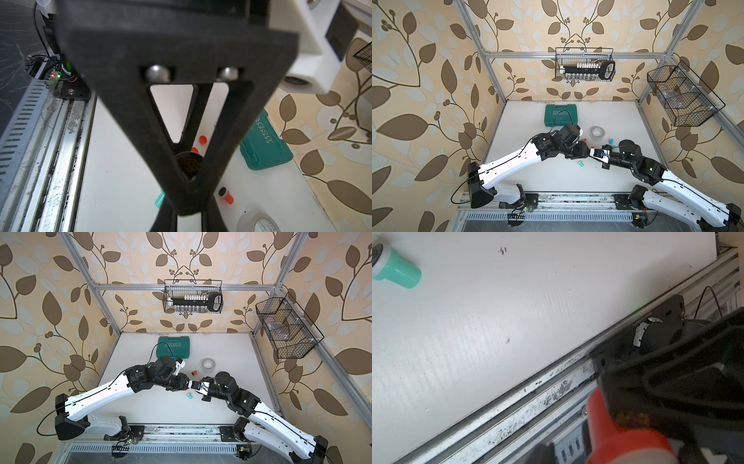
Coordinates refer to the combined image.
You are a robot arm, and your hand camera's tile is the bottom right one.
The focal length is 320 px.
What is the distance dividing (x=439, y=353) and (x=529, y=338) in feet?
0.297

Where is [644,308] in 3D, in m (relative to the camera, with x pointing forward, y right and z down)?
(0.455, 0.130, -0.055)

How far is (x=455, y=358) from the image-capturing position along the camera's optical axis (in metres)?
0.326

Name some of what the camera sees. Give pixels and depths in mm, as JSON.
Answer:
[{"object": "red stamp", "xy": [621, 451], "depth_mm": 91}]

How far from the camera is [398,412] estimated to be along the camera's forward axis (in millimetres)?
315

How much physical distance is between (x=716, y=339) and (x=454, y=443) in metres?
0.287

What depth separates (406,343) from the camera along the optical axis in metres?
0.301

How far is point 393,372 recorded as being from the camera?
11.91 inches

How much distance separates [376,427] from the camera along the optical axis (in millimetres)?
309

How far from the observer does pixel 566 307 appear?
381 mm

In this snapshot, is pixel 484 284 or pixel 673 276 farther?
pixel 673 276

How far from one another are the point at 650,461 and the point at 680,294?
460mm

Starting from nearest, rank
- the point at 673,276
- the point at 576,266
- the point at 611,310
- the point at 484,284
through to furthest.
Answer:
the point at 484,284, the point at 576,266, the point at 611,310, the point at 673,276

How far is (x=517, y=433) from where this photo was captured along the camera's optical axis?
39.4cm

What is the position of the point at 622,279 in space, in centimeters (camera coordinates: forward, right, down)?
(41.8, 8.9, -8.9)

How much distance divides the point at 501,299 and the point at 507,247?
50 mm

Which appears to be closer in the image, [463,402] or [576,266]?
[463,402]

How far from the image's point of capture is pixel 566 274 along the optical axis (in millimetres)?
368
